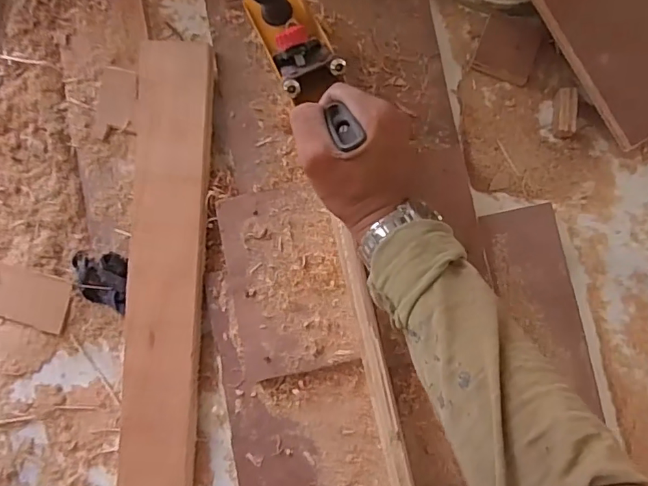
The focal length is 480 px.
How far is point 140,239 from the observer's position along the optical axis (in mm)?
529

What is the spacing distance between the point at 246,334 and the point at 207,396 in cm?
9.2

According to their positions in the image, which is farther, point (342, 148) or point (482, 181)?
point (482, 181)

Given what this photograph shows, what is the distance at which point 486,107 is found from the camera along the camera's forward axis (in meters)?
0.52

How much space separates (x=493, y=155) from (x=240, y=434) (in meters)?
0.40

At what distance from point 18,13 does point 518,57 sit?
556 mm

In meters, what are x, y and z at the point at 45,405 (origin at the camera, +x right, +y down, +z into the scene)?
(-0.293, 0.176, 0.559)

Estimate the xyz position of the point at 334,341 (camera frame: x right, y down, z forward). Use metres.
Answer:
(0.013, 0.098, 0.473)

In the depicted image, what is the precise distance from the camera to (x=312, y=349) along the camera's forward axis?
1.562 feet

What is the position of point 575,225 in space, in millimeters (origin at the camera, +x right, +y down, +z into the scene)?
(274, -20, 484)

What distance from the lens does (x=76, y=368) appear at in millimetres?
563

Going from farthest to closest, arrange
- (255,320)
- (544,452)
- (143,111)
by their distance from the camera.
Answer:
(143,111) > (255,320) > (544,452)

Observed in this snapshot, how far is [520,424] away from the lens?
0.786ft

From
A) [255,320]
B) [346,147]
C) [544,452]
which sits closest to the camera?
[544,452]

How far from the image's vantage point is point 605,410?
17.70 inches

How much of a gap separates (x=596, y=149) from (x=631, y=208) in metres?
0.07

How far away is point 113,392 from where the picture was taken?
54.7 centimetres

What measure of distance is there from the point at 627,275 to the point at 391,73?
1.098 ft

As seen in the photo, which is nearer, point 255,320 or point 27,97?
point 255,320

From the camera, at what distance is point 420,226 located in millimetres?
328

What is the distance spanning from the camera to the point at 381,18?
528 mm

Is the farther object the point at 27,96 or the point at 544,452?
the point at 27,96

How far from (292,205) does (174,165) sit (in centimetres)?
13.0
